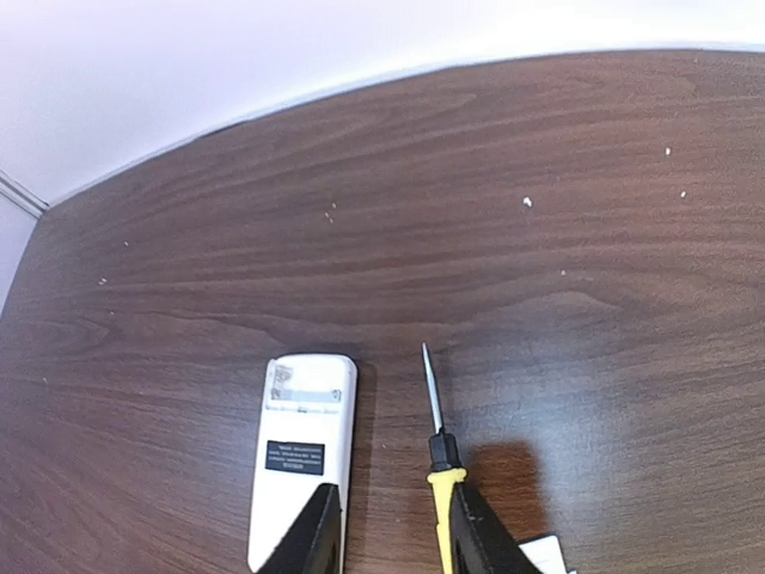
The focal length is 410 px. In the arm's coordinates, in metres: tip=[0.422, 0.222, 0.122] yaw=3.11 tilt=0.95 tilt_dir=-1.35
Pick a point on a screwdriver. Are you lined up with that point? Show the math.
Screwdriver: pixel (447, 471)
Where the gripper would land if lowered vertically: (467, 491)
Offset right in the image: about -0.004 m
Offset up in the image: about 0.010 m
Image right, in the arm's axes = (cos(yaw), sin(yaw)) = (cos(3.11), sin(3.11)) = (-1.000, 0.032)
Image up, in the arm's axes = (-sin(yaw), cos(yaw)) = (-0.032, -1.000)
Move = offset right * image right + offset up * image up = -0.004 * (-1.000, 0.032) + 0.010 * (-0.032, -1.000) = (0.004, -0.010) m
New position = tip + move = (0.422, 0.222) + (0.004, -0.010) = (0.426, 0.212) m
Length of the move = sqrt(0.004^2 + (-0.010)^2) = 0.011 m
Lined up (within 0.02 m)? 0.011 < 0.02, so yes
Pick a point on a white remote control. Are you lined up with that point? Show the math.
White remote control: pixel (308, 391)
Where the gripper would land if lowered vertically: (467, 491)
Offset right in the image: about -0.080 m
Offset up in the image: about 0.056 m
Image right, in the arm's axes = (cos(yaw), sin(yaw)) = (cos(3.11), sin(3.11)) = (-1.000, 0.032)
Image up, in the arm's axes = (-sin(yaw), cos(yaw)) = (-0.032, -1.000)
Move = offset right * image right + offset up * image up = -0.080 * (-1.000, 0.032) + 0.056 * (-0.032, -1.000) = (0.078, -0.059) m
New position = tip + move = (0.422, 0.222) + (0.078, -0.059) = (0.500, 0.163) m
Length of the move = sqrt(0.078^2 + (-0.059)^2) = 0.098 m
Lined up (within 0.02 m)? 0.098 >= 0.02, so no
